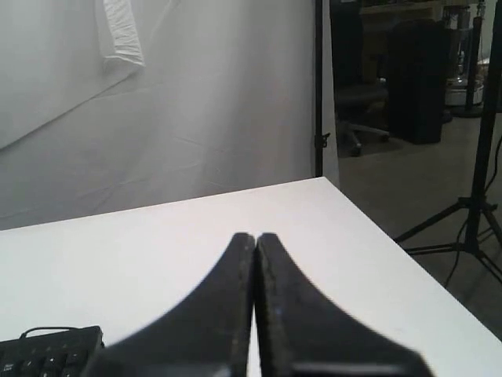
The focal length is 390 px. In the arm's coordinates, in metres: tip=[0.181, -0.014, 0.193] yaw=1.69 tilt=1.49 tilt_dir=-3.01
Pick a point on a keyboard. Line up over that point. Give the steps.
Keyboard: at (60, 353)
Spot straight below the gripper: below the picture
Error right in the picture ≈ -0.176 m
Error up in the picture ≈ 0.142 m
Picture right, in the arm's axes = (cos(yaw), sin(yaw)) = (cos(1.69), sin(1.69)) = (-0.119, 0.993)
Picture up, in the arm's axes = (-sin(yaw), cos(yaw)) = (-0.993, -0.119)
Move = error right * picture right + error up * picture up = -0.176 * (-0.119, 0.993) + 0.142 * (-0.993, -0.119) = (-0.120, -0.192) m
New position = tip + move = (0.181, -0.014) + (-0.120, -0.192) = (0.061, -0.206) m
Distance to move = sqrt((-0.120)^2 + (-0.192)^2) = 0.226 m
Lined up before moving (within 0.02 m)? 0.226 >= 0.02, so no
